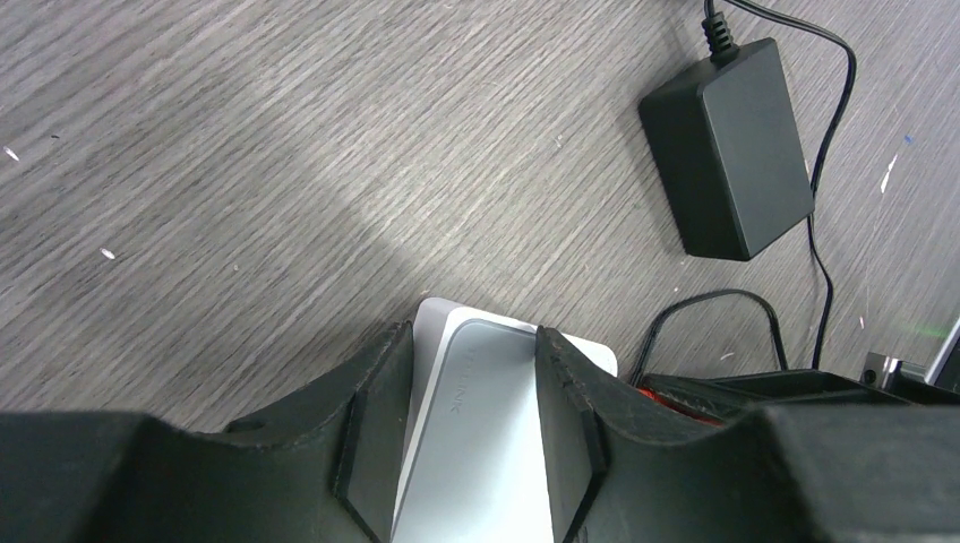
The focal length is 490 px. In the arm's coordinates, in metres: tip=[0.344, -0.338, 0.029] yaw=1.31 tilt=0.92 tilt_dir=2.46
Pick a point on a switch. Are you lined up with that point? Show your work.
Switch: pixel (487, 454)
Going straight down, the gripper lands at: (471, 333)
Error right in the picture: about 0.001 m
Error up in the picture: about -0.036 m
Picture right, in the arm's axes = (cos(yaw), sin(yaw)) = (cos(1.31), sin(1.31)) = (0.258, 0.966)
Picture up, in the arm's axes = (-sin(yaw), cos(yaw)) = (-0.966, 0.258)
Move = error right * picture right + error up * picture up = 0.001 * (0.258, 0.966) + (-0.036) * (-0.966, 0.258) = (0.035, -0.008) m
Goal = tip + move = (0.344, -0.338) + (0.035, -0.008) = (0.379, -0.346) m
Distance to move = sqrt(0.035^2 + (-0.008)^2) = 0.036 m
Lined up (within 0.02 m)? 0.036 >= 0.02, so no
